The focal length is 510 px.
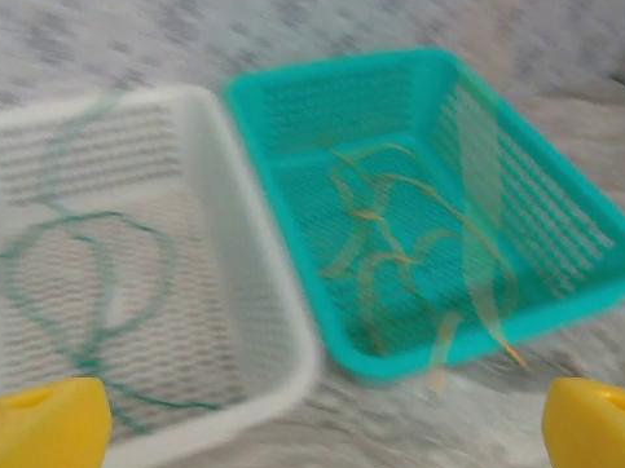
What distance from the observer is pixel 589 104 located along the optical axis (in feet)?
2.260

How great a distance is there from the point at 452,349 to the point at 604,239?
18.5cm

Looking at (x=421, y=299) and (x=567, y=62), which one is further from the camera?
(x=567, y=62)

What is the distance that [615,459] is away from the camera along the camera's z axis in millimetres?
73

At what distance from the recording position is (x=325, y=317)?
0.324m

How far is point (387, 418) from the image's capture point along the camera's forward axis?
0.389m

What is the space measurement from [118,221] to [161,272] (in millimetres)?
83

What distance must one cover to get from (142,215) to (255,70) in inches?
7.61

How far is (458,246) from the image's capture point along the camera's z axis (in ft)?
1.646

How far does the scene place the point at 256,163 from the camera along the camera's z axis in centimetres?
42.0

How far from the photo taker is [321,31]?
0.536 metres

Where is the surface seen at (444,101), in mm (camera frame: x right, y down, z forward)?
(148, -149, 564)

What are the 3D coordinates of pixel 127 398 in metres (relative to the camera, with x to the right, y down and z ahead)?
(-0.140, 0.124, 0.387)

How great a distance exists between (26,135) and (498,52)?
1.848ft

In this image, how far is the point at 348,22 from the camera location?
1.774 ft

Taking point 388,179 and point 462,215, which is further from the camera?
point 388,179

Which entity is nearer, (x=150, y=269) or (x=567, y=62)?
(x=150, y=269)

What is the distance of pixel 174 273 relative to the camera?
0.466 metres

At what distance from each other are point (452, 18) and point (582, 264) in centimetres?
33.1

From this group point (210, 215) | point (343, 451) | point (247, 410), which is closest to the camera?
point (247, 410)

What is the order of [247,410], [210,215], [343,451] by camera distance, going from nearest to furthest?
1. [247,410]
2. [343,451]
3. [210,215]

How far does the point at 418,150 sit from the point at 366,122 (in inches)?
2.77

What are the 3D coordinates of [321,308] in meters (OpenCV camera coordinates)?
(0.006, 0.048, 0.329)
